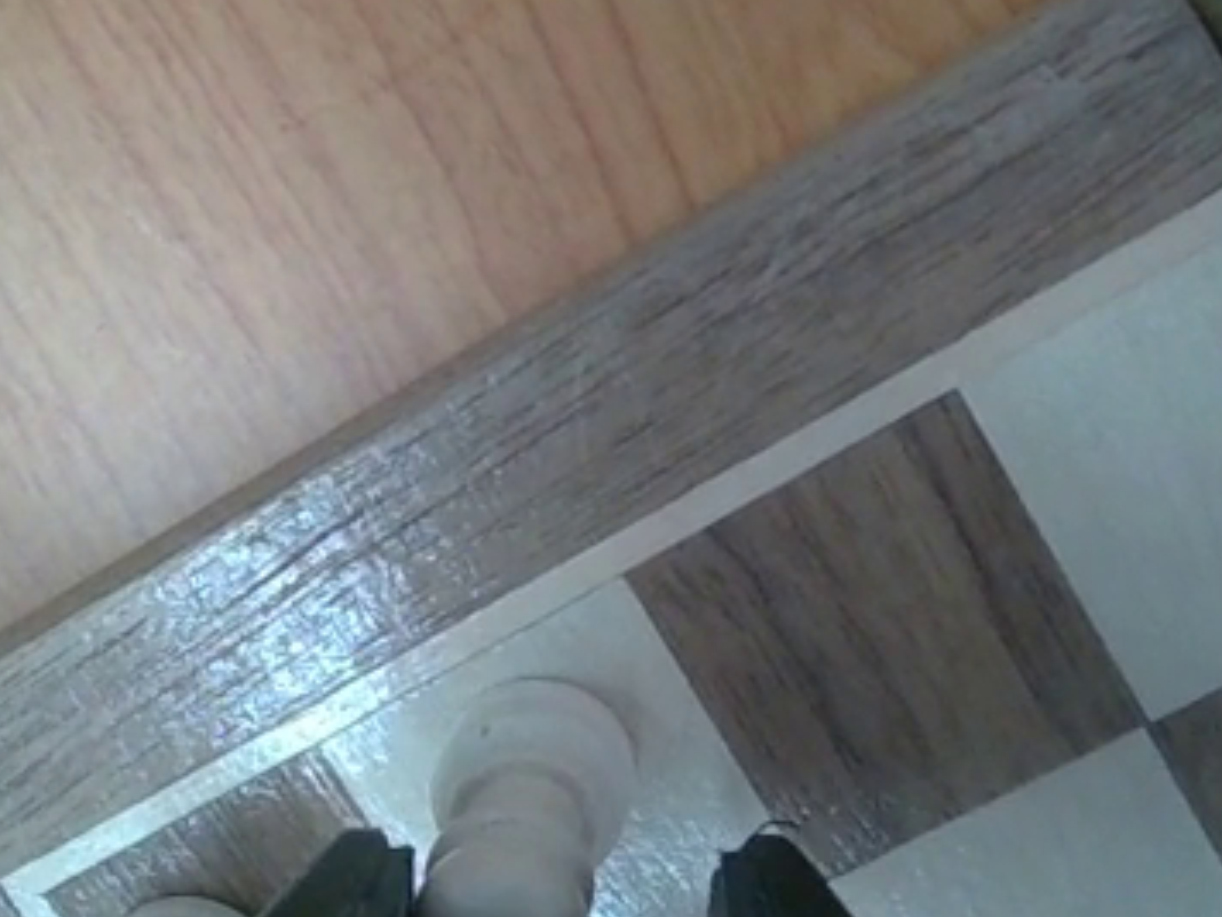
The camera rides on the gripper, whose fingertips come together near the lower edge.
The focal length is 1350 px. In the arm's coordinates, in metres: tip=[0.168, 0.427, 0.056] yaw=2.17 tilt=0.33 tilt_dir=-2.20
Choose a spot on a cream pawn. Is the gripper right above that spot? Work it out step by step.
Cream pawn: pixel (506, 843)
Where the gripper would land: (572, 910)
Offset right in the picture: about -0.005 m
Offset up in the picture: about 0.006 m
Picture right, in the arm's axes = (cos(yaw), sin(yaw)) = (cos(2.17), sin(2.17)) = (-0.564, 0.826)
Picture up, in the arm's axes = (-sin(yaw), cos(yaw)) = (-0.826, -0.564)
Move = offset right * picture right + offset up * picture up = -0.005 * (-0.564, 0.826) + 0.006 * (-0.826, -0.564) = (-0.002, -0.008) m
Goal = tip + move = (0.168, 0.427) + (-0.002, -0.008) = (0.166, 0.419) m
Distance to move = sqrt((-0.002)^2 + (-0.008)^2) = 0.008 m
Lined up (within 0.02 m)? 0.008 < 0.02, so yes
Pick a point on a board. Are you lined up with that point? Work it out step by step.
Board: pixel (588, 420)
Where the gripper would land: (572, 910)
Offset right in the picture: about -0.001 m
Offset up in the picture: about 0.034 m
Picture right, in the arm's axes = (cos(yaw), sin(yaw)) = (cos(2.17), sin(2.17)) = (-0.564, 0.826)
Picture up, in the arm's axes = (-sin(yaw), cos(yaw)) = (-0.826, -0.564)
Move = offset right * picture right + offset up * picture up = -0.001 * (-0.564, 0.826) + 0.034 * (-0.826, -0.564) = (-0.028, -0.020) m
Goal = tip + move = (0.168, 0.427) + (-0.028, -0.020) = (0.140, 0.407) m
Distance to move = sqrt((-0.028)^2 + (-0.020)^2) = 0.034 m
Lined up (within 0.02 m)? 0.034 >= 0.02, so no
